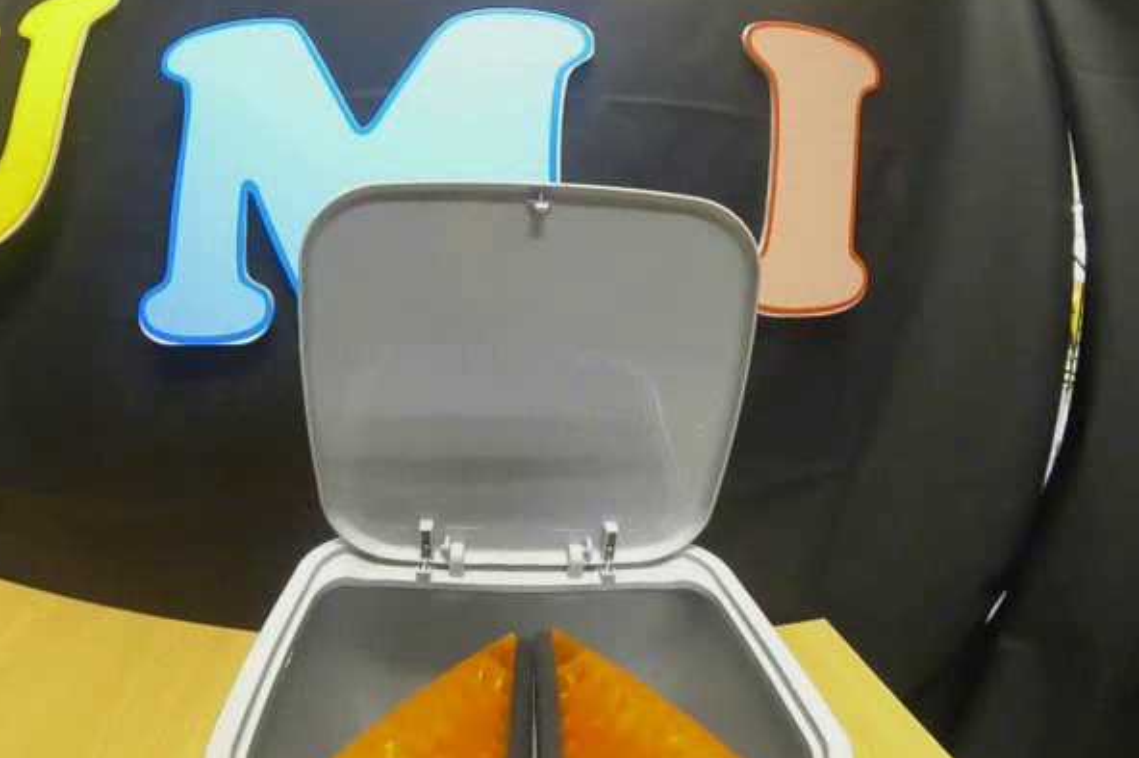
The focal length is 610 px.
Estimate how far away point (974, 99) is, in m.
0.442
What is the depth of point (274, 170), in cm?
38.9
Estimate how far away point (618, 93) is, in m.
0.411
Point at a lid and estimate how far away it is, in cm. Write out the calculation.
Pixel: (528, 308)
Edges: (303, 374), (745, 374)
Span in pixels = 745 - 303 = 442 px
Real span ~ 18.3 cm
Distance = focal length * real span / span in pixels = 610 * 18.3 / 442 = 25.3 cm
